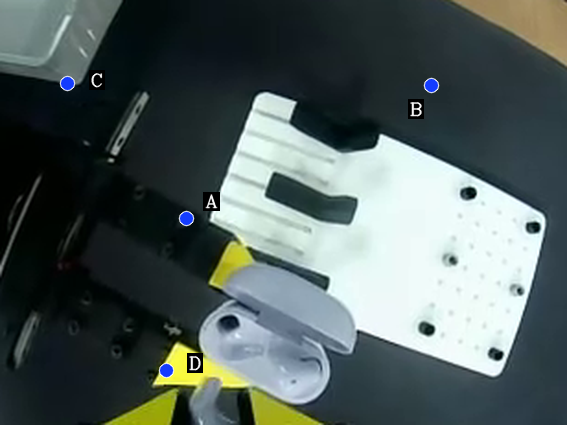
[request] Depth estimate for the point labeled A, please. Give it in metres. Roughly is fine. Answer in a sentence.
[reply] The point labeled A appears at a camera distance of 0.14 metres.
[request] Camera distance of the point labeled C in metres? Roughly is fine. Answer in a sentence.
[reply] From where the picture was taken, the point labeled C is about 0.32 metres away.
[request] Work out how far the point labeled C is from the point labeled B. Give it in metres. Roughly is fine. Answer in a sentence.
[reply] The Euclidean distance from the point labeled C to the point labeled B measures 0.35 metres.
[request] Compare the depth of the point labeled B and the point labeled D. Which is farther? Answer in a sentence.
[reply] Of the pair the point labeled B and the point labeled D, the one farther out is the point labeled B.
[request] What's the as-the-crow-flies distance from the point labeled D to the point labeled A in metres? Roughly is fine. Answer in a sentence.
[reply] The point labeled D and the point labeled A are 0.06 metres apart.
